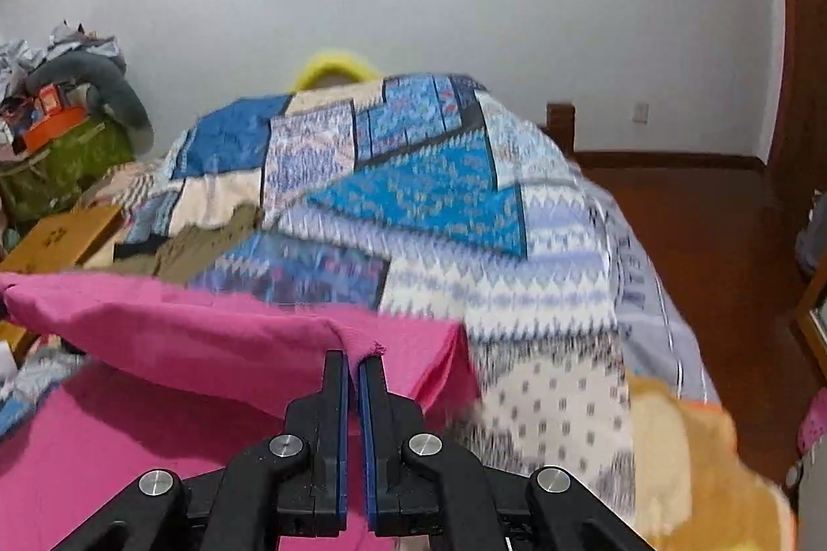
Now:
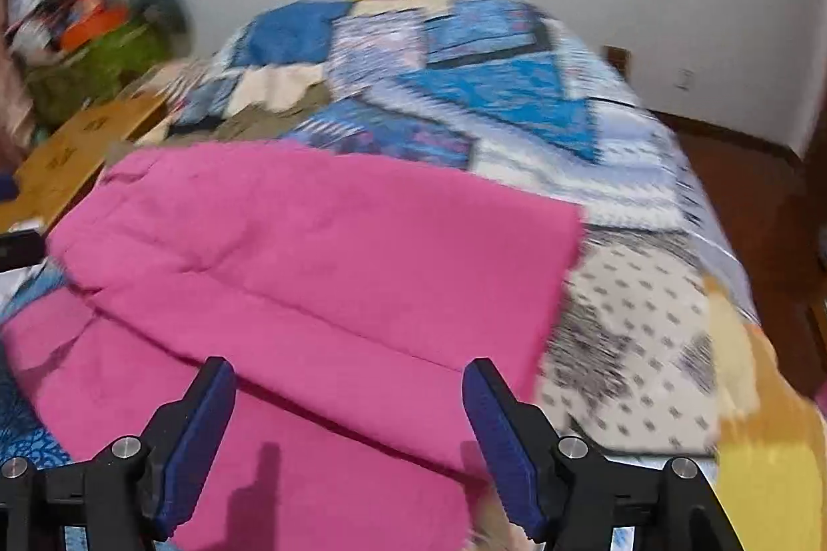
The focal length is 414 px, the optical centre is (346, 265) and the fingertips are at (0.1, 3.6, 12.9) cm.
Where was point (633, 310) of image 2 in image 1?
[549, 432]
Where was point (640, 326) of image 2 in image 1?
[556, 450]
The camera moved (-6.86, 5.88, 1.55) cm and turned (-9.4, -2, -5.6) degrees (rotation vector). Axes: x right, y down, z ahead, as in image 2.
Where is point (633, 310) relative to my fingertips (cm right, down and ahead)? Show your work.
Same point in image 1: (549, 432)
Lens distortion: too large to triangulate
Estimated depth ≈ 25.3 cm
Right of the camera ≈ 21.4 cm
Down from the camera ≈ 3.3 cm
From the fingertips = (right, down, depth) - fingertips = (21.4, 3.3, 25.3) - (0.1, 3.6, 12.9) = (21.3, -0.3, 12.4) cm
Would closing now pinch that exact spot? no
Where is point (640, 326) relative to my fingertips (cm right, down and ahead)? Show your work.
Same point in image 1: (556, 450)
Lens distortion: too large to triangulate
Estimated depth ≈ 24.1 cm
Right of the camera ≈ 21.3 cm
Down from the camera ≈ 4.4 cm
From the fingertips = (right, down, depth) - fingertips = (21.3, 4.4, 24.1) - (0.1, 3.6, 12.9) = (21.2, 0.8, 11.2) cm
Would closing now pinch that exact spot? no
